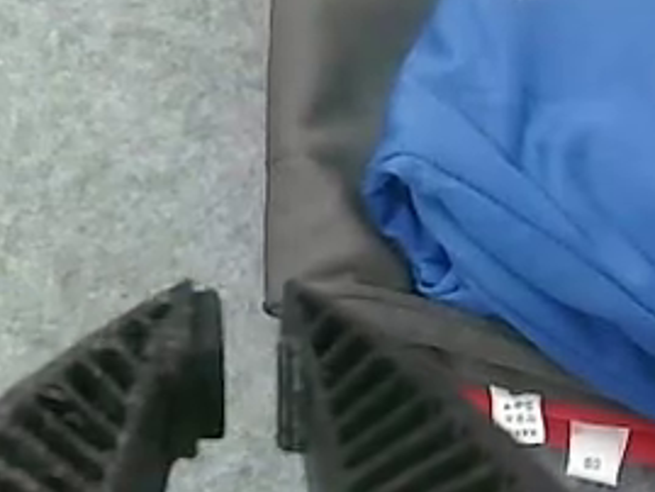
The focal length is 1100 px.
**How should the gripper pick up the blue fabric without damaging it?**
Pinch a loose fold gently and lift it slowly so the cloth doesn't snag or stretch.

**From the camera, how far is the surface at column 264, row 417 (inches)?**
It's 12.0 inches away.

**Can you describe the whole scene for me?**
A black ribbed two-fingered gripper reaches in from the bottom over a speckled pale grey surface. On the right, a crumpled bright blue cloth lies on top of dark grey-brown fabric. Near the bottom right there is a strip of red with two small white tags.

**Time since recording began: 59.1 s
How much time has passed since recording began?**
59.1 seconds have passed since recording began.

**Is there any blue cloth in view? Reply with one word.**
Yes

